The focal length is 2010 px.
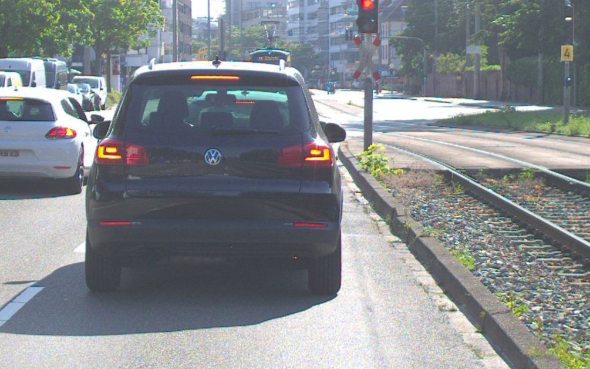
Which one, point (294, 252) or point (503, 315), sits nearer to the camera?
point (503, 315)

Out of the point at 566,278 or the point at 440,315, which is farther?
the point at 566,278

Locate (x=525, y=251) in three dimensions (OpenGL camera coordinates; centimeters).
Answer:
(207, -60, -1809)

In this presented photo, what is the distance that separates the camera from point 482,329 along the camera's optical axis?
12.6 m

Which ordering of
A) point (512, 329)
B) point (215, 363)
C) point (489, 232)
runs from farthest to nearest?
point (489, 232)
point (512, 329)
point (215, 363)

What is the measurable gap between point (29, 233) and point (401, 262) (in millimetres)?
3984

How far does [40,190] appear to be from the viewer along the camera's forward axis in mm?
25984

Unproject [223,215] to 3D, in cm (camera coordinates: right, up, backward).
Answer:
(-48, -20, -1355)

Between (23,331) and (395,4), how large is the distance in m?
25.5

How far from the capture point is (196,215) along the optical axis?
13504 millimetres

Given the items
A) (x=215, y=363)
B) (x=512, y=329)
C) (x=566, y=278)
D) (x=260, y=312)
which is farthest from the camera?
(x=566, y=278)

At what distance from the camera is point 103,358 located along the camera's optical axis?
10894 mm

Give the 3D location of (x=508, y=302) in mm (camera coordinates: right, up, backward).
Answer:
(1372, -752, -12960)

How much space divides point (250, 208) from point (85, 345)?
236 centimetres

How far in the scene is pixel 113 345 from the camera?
11488 mm

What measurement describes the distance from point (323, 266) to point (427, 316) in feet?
4.13

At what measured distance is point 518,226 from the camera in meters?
21.1

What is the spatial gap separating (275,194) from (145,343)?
7.58 feet

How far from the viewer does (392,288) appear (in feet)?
48.9

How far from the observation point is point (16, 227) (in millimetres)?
20005

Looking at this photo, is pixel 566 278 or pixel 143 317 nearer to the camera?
pixel 143 317

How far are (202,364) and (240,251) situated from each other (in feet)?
9.80

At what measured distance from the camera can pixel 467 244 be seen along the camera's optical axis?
18.1 m
